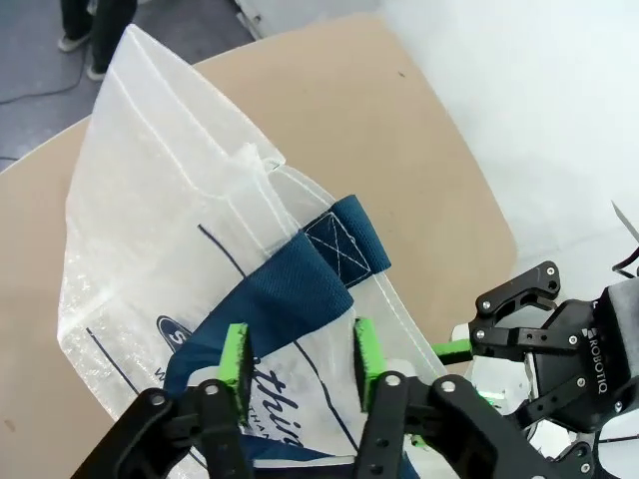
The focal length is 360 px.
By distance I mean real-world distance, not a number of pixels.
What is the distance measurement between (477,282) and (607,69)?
0.775m

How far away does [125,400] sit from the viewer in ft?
0.896

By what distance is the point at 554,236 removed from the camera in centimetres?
111.1

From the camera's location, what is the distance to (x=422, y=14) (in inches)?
37.28

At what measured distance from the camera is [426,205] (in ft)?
1.838

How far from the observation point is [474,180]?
26.15 inches

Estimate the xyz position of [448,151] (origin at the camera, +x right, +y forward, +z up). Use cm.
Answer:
(22.7, 62.7, 19.9)

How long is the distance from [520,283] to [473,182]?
0.525 m

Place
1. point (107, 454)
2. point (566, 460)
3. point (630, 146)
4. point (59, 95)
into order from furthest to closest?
point (59, 95), point (630, 146), point (566, 460), point (107, 454)

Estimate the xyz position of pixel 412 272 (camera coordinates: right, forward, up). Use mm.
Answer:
(126, 517, -22)

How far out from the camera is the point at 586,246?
1043 mm

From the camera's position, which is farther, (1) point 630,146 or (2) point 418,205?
(1) point 630,146

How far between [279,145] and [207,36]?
3.880 ft

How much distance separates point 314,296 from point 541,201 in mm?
1208

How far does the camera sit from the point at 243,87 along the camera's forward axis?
0.402m

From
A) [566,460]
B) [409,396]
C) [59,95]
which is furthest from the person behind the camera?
[59,95]

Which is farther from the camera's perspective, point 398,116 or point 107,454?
point 398,116

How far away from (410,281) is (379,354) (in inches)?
15.90

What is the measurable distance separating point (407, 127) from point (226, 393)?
1.837ft

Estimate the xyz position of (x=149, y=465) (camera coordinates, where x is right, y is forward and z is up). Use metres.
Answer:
(-0.050, 0.082, -0.059)

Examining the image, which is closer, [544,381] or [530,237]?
[544,381]

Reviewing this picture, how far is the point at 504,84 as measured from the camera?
3.070 feet

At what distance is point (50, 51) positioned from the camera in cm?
94.9
